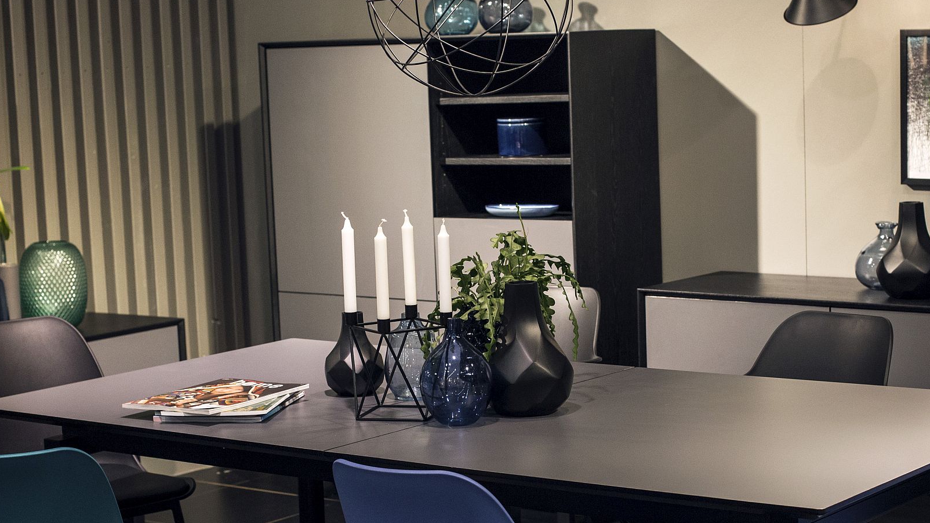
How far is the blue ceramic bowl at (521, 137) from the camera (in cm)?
585.2
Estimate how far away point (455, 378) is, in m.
3.340
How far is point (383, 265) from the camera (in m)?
3.518
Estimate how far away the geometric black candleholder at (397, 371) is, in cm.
357.4
